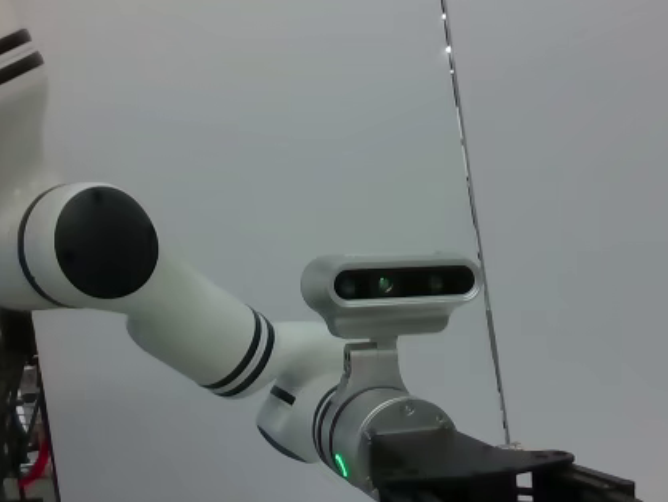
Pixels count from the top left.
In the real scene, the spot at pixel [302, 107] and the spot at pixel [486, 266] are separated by 21.2 cm, point to point.
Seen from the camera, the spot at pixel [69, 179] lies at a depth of 84.8 cm.
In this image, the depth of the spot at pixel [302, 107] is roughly 84.4 cm.
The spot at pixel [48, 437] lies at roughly 85.5 cm from the camera.
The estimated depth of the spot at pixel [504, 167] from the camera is 84.0 cm.
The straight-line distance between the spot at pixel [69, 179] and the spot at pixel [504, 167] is 37.8 cm.
